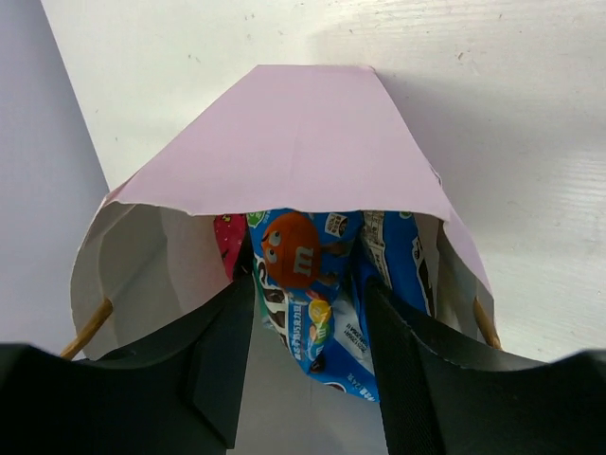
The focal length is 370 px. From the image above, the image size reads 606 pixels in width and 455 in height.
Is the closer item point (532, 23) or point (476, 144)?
point (532, 23)

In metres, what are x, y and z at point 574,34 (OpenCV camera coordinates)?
(0.134, -0.101, 0.187)

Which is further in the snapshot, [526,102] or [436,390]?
[526,102]

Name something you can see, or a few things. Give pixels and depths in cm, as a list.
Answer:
- blue packet [312,332]: 15.5 cm

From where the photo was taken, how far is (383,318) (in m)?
0.114

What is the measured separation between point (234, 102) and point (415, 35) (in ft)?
0.438

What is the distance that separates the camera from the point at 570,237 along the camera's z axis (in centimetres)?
22.7

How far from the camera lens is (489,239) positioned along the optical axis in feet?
0.851

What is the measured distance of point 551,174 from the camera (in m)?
0.219

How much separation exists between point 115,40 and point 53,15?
0.447ft

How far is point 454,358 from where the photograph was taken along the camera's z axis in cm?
7.2

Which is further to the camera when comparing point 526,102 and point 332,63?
point 332,63

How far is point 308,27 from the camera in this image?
0.273m

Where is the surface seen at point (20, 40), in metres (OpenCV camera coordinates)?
(-0.398, -0.265, 0.506)

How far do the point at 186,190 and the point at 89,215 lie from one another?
2.083ft

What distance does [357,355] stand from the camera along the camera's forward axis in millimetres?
162

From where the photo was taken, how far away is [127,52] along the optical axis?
1.371 feet

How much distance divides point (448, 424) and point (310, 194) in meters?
0.057
